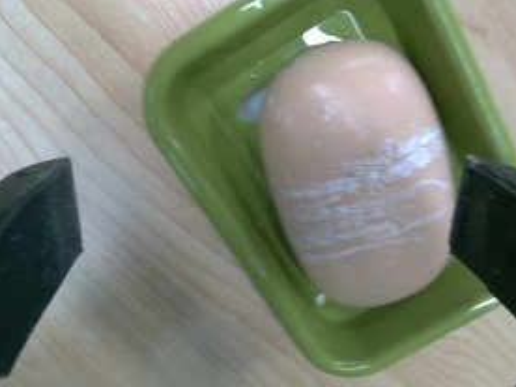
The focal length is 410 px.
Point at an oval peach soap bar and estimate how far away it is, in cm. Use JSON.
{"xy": [356, 171], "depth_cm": 11.8}
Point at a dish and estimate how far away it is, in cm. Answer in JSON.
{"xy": [221, 182], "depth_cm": 12.7}
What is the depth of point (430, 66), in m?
0.129
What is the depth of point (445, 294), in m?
0.139
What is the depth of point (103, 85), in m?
0.148
